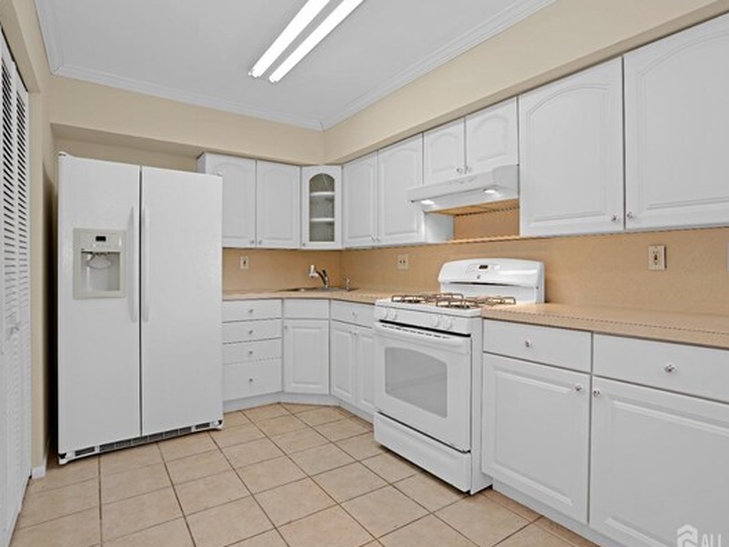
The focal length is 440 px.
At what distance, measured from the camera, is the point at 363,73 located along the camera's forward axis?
3.02 metres

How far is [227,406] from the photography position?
3442 millimetres

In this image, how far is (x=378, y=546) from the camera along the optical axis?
1.80 m

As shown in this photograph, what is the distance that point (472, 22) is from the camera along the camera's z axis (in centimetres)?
237

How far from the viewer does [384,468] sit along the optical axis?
246 centimetres

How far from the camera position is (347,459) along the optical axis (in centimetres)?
259

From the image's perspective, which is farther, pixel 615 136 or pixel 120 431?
pixel 120 431

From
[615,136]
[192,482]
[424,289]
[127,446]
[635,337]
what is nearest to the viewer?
[635,337]

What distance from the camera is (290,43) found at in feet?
8.10

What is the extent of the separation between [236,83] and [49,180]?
4.49 ft

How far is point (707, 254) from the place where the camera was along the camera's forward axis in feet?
6.11

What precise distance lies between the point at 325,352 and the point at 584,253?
2.04 metres

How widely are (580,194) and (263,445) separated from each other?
7.71ft

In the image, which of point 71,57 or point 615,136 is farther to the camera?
point 71,57

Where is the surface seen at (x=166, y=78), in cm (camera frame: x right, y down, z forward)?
(-137, -136, 310)

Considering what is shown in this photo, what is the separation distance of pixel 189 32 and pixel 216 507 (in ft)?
8.27

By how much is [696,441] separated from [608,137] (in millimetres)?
1305

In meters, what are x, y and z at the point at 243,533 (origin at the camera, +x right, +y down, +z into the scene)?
(-0.51, 1.11, 1.90)

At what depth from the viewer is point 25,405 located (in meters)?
2.18

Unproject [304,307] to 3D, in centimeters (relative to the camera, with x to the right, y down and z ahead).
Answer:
(-48, 27, 355)

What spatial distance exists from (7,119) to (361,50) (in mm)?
1828

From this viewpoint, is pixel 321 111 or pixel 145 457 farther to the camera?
pixel 321 111

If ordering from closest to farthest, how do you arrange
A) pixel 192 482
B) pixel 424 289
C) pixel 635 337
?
pixel 635 337, pixel 192 482, pixel 424 289
